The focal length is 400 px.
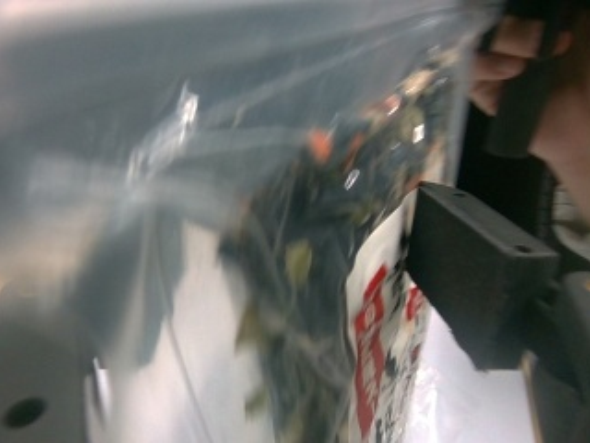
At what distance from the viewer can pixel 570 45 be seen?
209mm

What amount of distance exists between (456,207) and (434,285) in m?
0.02

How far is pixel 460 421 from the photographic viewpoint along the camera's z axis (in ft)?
1.03

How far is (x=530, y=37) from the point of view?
0.20m

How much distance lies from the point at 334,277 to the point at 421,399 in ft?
0.94

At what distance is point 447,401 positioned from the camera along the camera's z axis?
0.33 metres

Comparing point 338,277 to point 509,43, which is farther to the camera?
point 509,43

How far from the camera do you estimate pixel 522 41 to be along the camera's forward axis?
7.89 inches

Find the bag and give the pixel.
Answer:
(294, 277)

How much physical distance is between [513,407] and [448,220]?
314 mm

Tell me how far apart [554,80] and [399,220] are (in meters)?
0.18

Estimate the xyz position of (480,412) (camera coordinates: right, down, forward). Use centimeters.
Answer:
(14.7, 15.2, 32.5)

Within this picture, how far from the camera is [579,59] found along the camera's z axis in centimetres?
20.8

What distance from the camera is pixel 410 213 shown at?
0.11 meters

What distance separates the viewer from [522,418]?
323 mm

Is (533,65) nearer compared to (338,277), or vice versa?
(338,277)

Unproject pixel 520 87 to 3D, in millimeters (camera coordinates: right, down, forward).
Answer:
(119, -71, 218)
